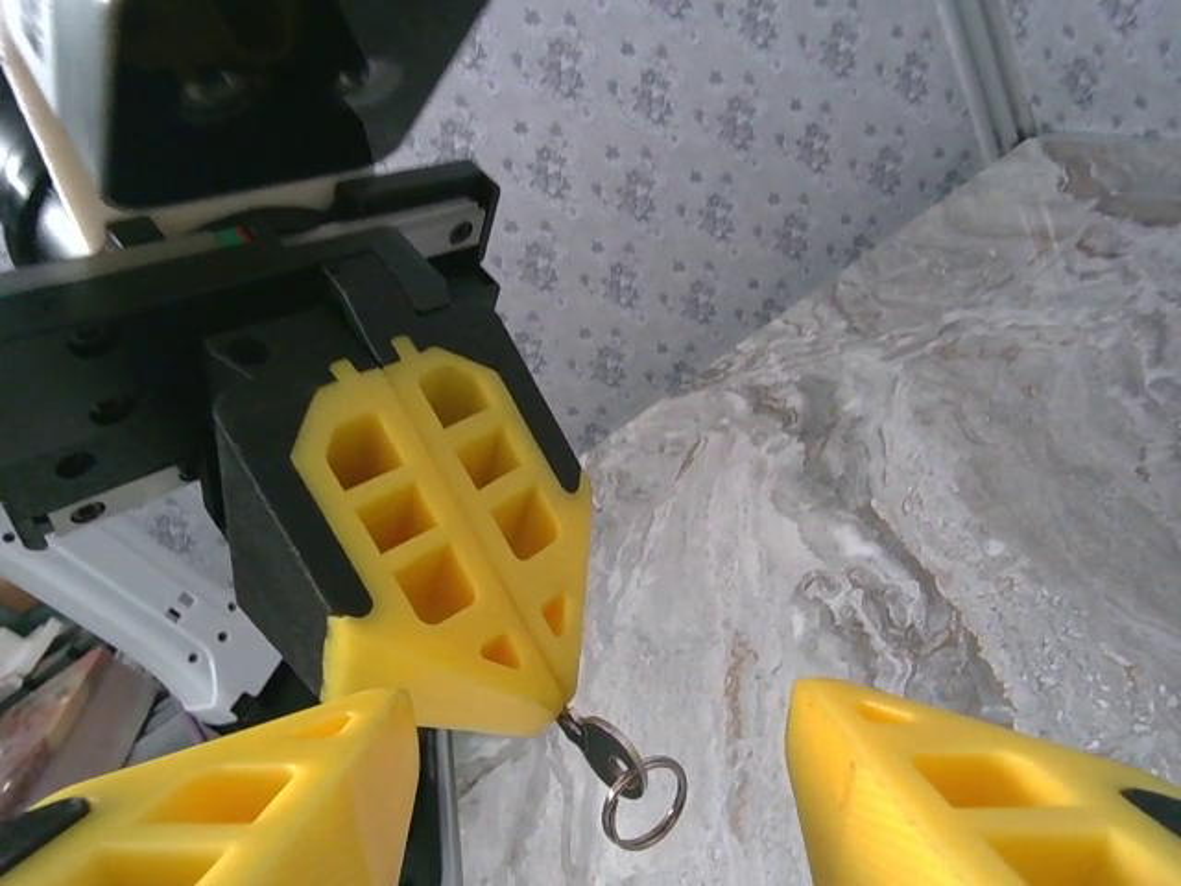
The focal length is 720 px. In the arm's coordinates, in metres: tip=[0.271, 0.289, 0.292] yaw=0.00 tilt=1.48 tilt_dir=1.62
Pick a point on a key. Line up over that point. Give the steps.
Key: pixel (604, 746)
Where the gripper would land: below the image
Error right in the image ≈ -0.011 m
Error up in the image ≈ 0.012 m
Image right, in the arm's axes = (cos(yaw), sin(yaw)) = (cos(0.00), sin(0.00)) = (1.000, 0.000)
Image up, in the arm's axes = (-sin(yaw), cos(yaw)) = (0.000, 1.000)
Move = error right × image right + error up × image up = -0.011 × (1.000, 0.000) + 0.012 × (0.000, 1.000) = (-0.011, 0.012) m
Goal = tip + move = (0.271, 0.289) + (-0.011, 0.012) = (0.260, 0.301) m
Length of the move = √((-0.011)² + 0.012²) = 0.016 m
Lined up before moving (within 0.02 m)? 0.016 < 0.02, so yes
